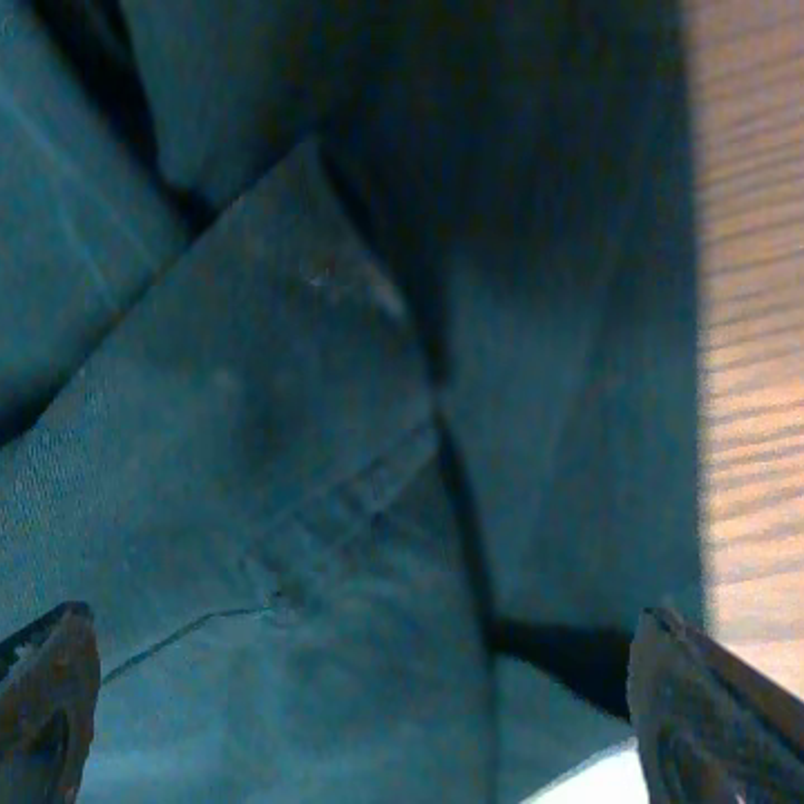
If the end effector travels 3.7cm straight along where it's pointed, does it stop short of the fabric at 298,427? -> yes
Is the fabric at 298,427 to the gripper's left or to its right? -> left
